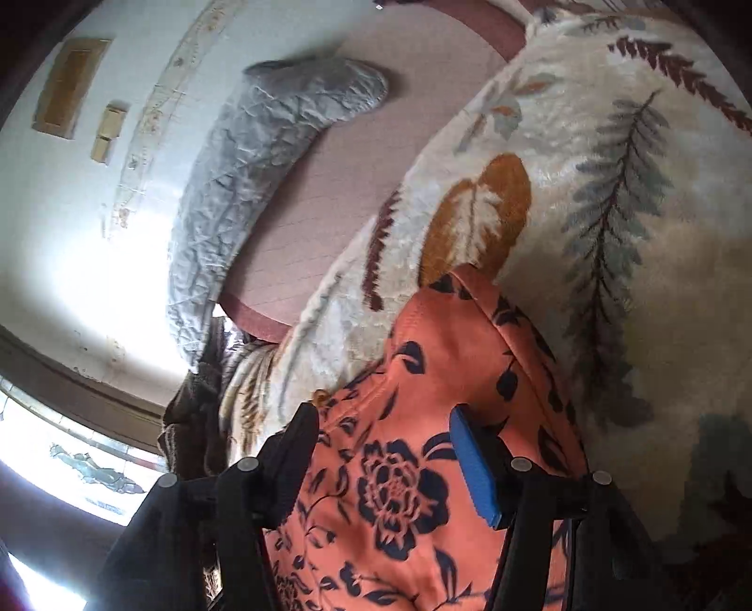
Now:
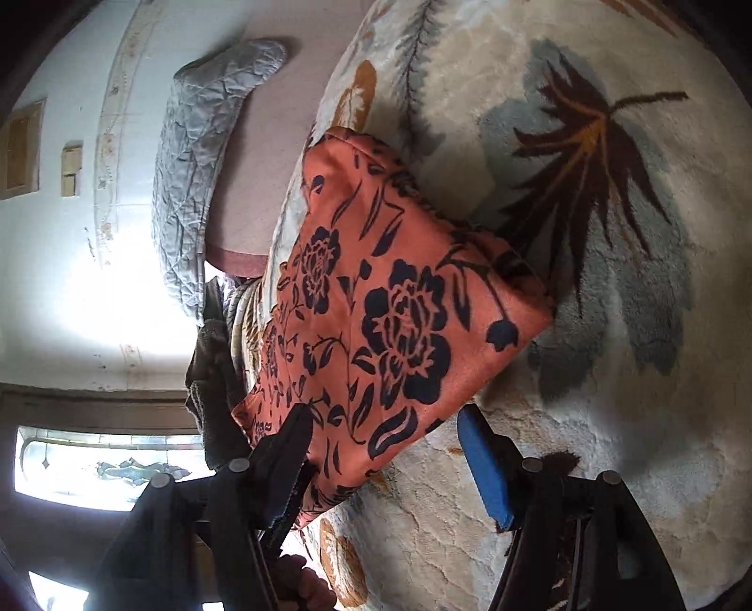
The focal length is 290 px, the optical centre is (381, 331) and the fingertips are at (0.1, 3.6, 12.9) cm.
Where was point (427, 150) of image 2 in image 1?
[618, 414]
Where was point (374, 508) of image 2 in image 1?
out of view
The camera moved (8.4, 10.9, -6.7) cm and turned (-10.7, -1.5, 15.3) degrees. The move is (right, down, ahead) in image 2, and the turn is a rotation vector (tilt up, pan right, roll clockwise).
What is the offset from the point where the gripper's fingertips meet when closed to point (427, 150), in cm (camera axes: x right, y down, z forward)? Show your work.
Match in image 1: (618, 414)
Lens distortion: too large to triangulate
Depth by eye ~ 16.2 cm
Right of the camera ~ 3.0 cm
Down from the camera ~ -12.0 cm
From the fingertips = (right, down, depth) - fingertips = (3.0, -12.0, 16.2) - (0.1, 3.6, 12.9) = (2.9, -15.6, 3.3) cm
Would closing now pinch that exact spot? no
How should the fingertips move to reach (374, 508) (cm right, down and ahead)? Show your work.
Match in image 1: out of view, so can't triangulate
Depth by eye ~ 19.8 cm
Right of the camera ~ -0.5 cm
Down from the camera ~ 13.9 cm
From the fingertips = (right, down, depth) - fingertips = (-0.5, 13.9, 19.8) - (0.1, 3.6, 12.9) = (-0.6, 10.3, 6.9) cm
Would closing now pinch that exact spot? no
